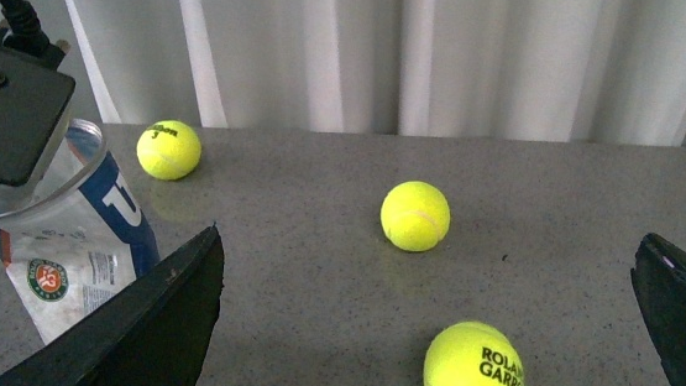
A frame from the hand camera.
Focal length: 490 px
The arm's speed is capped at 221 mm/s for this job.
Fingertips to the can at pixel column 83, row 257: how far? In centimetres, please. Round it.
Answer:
Distance from the fingertips to the can at pixel column 83, row 257: 23 centimeters.
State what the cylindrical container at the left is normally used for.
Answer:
Storing tennis balls
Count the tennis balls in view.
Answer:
Three tennis balls
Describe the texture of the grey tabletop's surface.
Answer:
The tabletop has a fine, speckled, stone-like texture.
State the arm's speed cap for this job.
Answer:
221 mm/s
